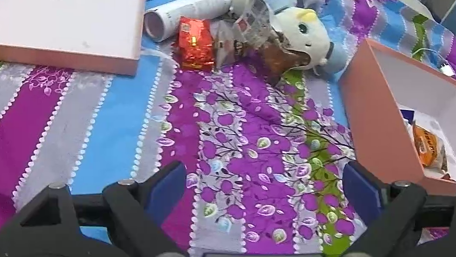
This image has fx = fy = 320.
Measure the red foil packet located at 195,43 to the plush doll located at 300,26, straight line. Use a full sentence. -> Measured in 3D, the distance from the red foil packet located at 195,43 to the plush doll located at 300,26 is 19.6 cm.
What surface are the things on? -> They are on a colorful cloth with purple, blue, green and grey stripes and a leafy floral pattern.
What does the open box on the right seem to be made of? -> It seems to be made of cardboard.
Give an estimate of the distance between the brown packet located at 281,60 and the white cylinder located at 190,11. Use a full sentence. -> Going straight from the brown packet located at 281,60 to the white cylinder located at 190,11 covers 18.8 cm.
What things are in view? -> There are shiny packets, a white rolled-up item, a plush-looking toy, a pinkish open box, a white-topped box or lid, and a black gripper on a patterned cloth.
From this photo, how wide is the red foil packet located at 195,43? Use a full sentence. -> Edge to edge, the red foil packet located at 195,43 spans 6.2 cm.
